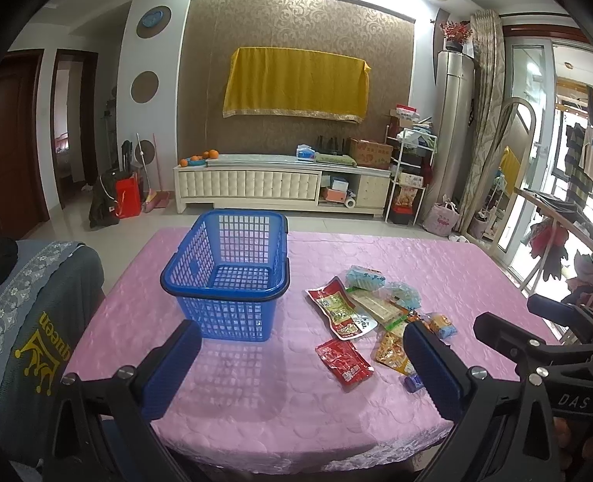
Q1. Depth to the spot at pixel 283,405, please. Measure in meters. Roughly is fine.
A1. approximately 0.2 meters

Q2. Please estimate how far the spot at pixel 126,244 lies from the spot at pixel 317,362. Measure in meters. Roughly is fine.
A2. approximately 1.3 meters

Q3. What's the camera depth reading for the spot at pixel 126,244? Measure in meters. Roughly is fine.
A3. approximately 1.1 meters

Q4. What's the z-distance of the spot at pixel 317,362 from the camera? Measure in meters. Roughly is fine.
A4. approximately 0.3 meters

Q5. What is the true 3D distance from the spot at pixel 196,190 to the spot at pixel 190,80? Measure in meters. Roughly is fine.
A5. approximately 0.9 meters

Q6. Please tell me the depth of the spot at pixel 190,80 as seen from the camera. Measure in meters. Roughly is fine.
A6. approximately 1.3 meters

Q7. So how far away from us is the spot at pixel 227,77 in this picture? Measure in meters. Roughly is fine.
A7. approximately 1.4 meters

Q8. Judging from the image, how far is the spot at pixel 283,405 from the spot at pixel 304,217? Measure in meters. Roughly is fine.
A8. approximately 1.4 meters

